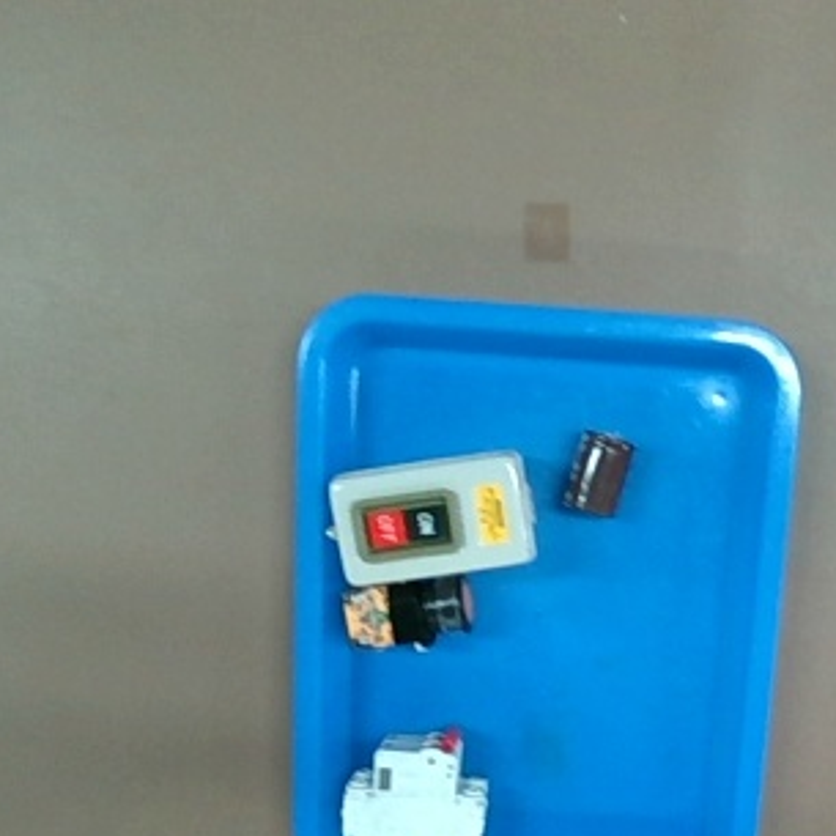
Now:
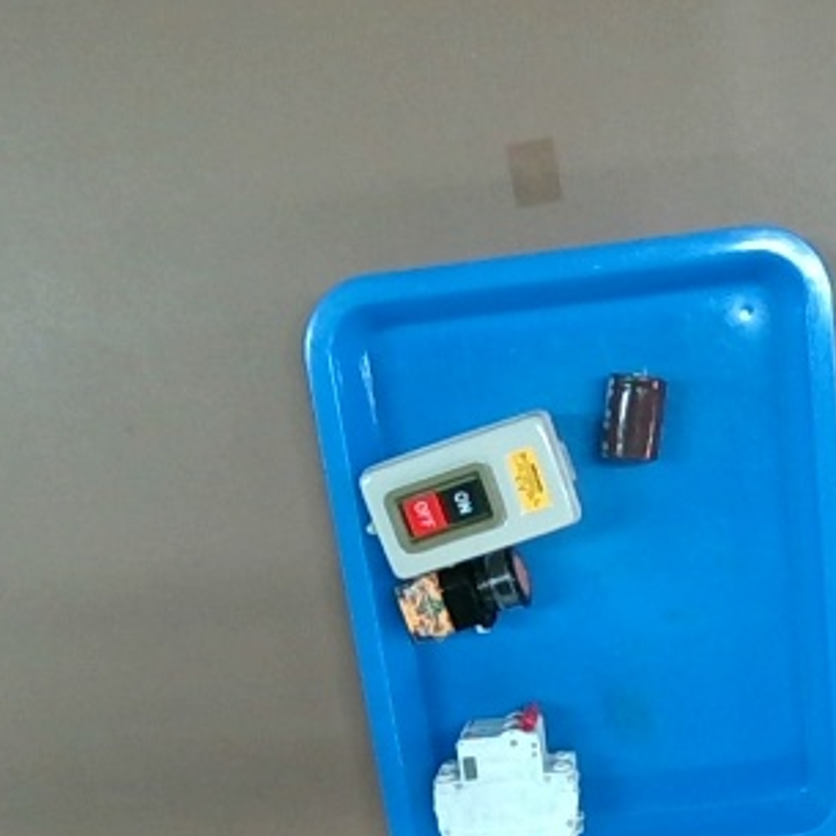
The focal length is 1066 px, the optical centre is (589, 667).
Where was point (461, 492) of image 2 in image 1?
[426, 513]
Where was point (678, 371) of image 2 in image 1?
[648, 439]
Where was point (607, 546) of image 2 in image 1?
[553, 589]
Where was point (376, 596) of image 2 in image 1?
[324, 598]
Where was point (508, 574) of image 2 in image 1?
[455, 599]
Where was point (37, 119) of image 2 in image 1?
[79, 84]
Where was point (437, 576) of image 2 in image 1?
[387, 589]
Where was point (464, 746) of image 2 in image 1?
[382, 757]
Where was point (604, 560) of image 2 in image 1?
[548, 602]
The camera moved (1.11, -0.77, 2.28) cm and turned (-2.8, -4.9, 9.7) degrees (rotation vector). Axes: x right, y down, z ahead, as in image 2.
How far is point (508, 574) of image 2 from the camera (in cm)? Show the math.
Match in image 1: (455, 599)
Lens distortion: small
With the camera's turn undone = (455, 599) rotated by (2.8, 4.9, -9.7) degrees = (532, 563)
Shift in x = 532 - 508 = 24 px
Pixels from centre = 532 - 589 = -57 px
Depth = (focal length × move right - pixels from centre × move ahead) / shift = (1066 × 1.11 - (-57) × 2.28) / 24 = (1183.26 - (-129.96)) / 24 = 1313.22 / 24 = 54.7 cm
